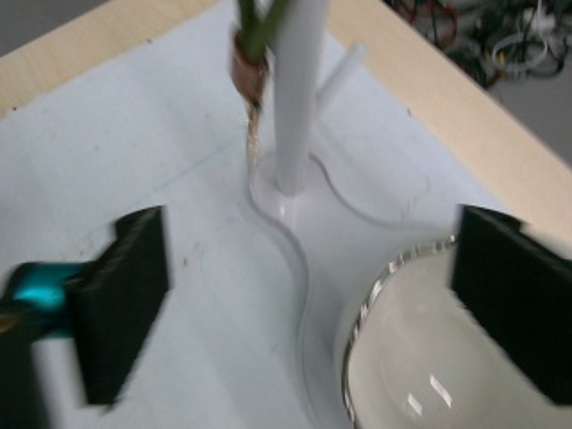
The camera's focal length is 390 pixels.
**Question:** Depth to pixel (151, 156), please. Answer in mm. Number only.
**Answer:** 301

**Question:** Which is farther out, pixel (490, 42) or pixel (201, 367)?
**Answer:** pixel (490, 42)

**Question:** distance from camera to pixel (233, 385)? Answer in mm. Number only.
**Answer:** 244

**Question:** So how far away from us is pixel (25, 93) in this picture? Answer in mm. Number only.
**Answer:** 340

